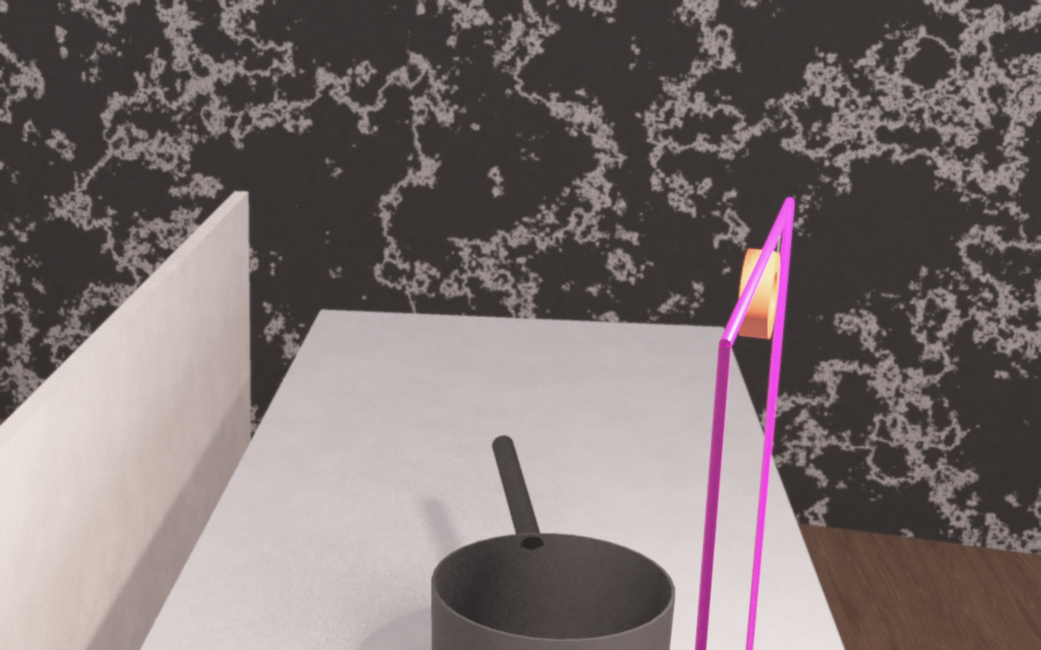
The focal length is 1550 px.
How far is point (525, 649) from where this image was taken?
1.176 m

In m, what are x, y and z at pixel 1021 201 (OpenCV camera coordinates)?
(1.160, -0.287, 3.587)

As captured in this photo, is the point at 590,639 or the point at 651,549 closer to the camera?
the point at 590,639

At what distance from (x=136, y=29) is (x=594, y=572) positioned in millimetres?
3010

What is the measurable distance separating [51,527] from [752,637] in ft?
2.289

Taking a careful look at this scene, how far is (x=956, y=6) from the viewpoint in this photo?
350.8 cm

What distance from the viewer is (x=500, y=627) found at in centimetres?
137.1

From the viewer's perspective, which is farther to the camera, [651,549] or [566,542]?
[651,549]

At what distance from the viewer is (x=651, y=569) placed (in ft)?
4.309

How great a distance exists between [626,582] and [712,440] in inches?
24.49

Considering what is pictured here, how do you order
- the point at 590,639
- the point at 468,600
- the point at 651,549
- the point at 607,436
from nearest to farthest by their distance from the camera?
the point at 590,639 → the point at 468,600 → the point at 651,549 → the point at 607,436

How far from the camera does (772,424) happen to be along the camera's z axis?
110.6 centimetres

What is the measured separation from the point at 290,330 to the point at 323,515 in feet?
8.200

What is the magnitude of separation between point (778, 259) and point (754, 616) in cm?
29.1

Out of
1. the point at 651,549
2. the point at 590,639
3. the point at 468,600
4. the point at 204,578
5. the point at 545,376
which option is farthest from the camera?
the point at 545,376

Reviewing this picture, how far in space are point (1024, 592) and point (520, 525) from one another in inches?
100.03

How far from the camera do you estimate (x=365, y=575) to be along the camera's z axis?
152.7cm

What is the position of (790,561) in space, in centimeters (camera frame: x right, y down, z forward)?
(27.8, 24.5, 159.7)

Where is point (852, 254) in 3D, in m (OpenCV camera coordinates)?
(0.797, -0.169, 3.713)

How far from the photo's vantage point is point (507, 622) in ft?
4.505

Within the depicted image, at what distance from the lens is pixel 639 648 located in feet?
3.940

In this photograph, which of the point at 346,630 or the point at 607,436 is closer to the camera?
the point at 346,630

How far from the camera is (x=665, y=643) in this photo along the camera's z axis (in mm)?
1237
